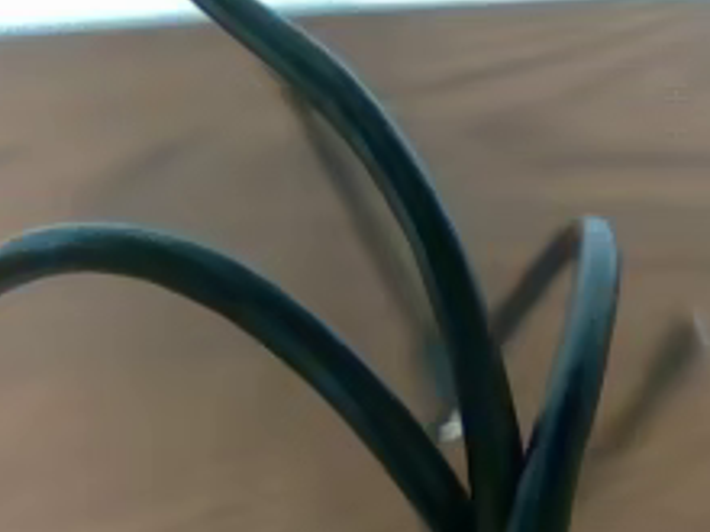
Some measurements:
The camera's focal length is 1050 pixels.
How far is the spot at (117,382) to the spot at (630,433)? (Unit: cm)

I get 19.4cm.

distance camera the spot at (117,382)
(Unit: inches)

I'd say 15.4in.

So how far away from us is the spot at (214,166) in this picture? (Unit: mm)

440mm from the camera.

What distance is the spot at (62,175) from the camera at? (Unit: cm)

I'd estimate 43.2cm.

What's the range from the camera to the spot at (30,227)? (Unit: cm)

Maybe 41.9cm.

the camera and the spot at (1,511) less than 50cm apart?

yes

